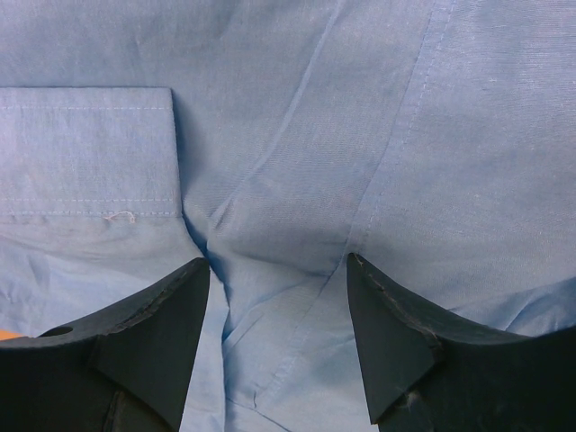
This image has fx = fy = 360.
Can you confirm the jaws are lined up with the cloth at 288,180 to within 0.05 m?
yes
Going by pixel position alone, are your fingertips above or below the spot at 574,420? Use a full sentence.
The fingertips appear above the spot at 574,420 in the picture.
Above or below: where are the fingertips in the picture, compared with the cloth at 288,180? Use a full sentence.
In the picture, the fingertips are below the cloth at 288,180.
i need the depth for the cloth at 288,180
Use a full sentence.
The cloth at 288,180 sits 0.151 m from the camera.
